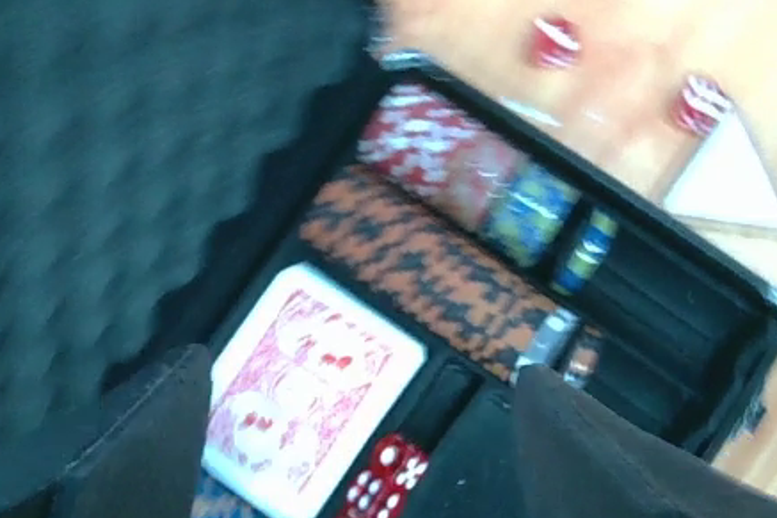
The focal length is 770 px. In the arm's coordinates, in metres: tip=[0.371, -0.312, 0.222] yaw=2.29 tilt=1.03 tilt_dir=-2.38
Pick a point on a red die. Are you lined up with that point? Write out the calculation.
Red die: pixel (703, 105)
Spot straight below the gripper: (394, 382)
Offset right in the image ~ 0.142 m
Offset up in the image ~ 0.131 m
Image right, in the arm's axes = (cos(yaw), sin(yaw)) = (cos(2.29), sin(2.29)) = (-0.659, 0.752)
Image up, in the arm's axes = (-sin(yaw), cos(yaw)) = (-0.752, -0.659)
Move = offset right * image right + offset up * image up = 0.142 * (-0.659, 0.752) + 0.131 * (-0.752, -0.659) = (-0.192, 0.020) m
New position = tip + move = (0.371, -0.312) + (-0.192, 0.020) = (0.179, -0.292) m
Length of the move = sqrt((-0.192)**2 + 0.020**2) = 0.193 m
Lined up (within 0.02 m)? 0.193 >= 0.02, so no
